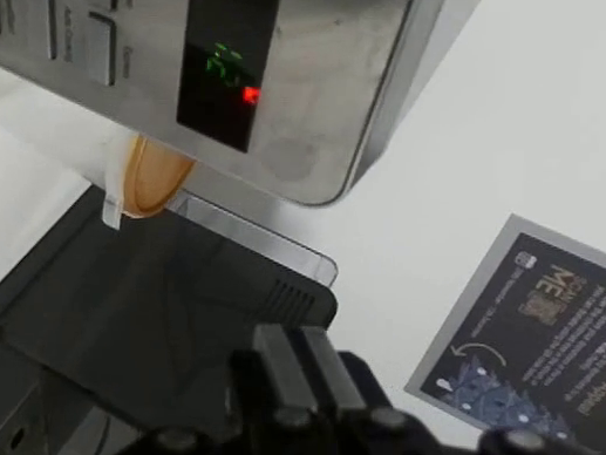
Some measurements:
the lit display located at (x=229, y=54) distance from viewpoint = 23.2 cm
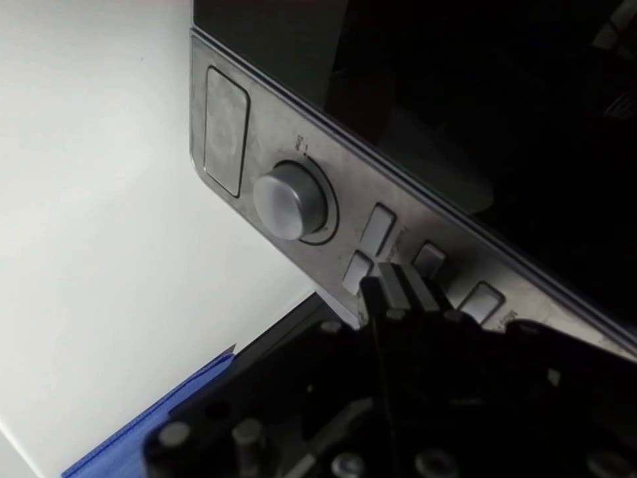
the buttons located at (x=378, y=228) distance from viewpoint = 18.1 cm
